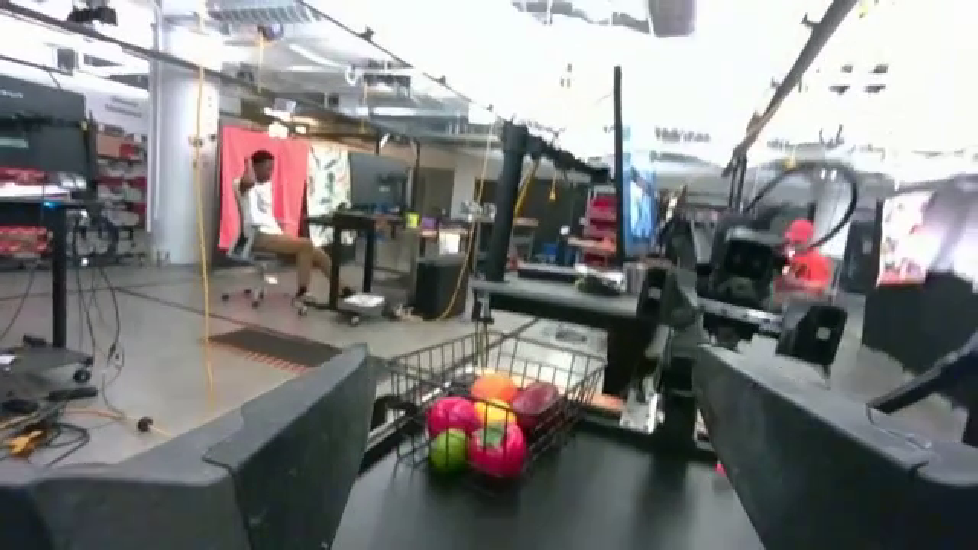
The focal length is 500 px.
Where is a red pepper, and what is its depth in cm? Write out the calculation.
Location: (497, 443)
Edge pixels: (468, 450), (526, 450)
Size in pixels = 526 - 468 = 58 px
Real size ≈ 7.0 cm
Depth = focal length · real size / size in pixels = 500 · 7.0 / 58 = 60.3 cm
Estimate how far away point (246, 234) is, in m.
4.927
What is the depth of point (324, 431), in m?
0.079
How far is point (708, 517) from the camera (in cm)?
56.9
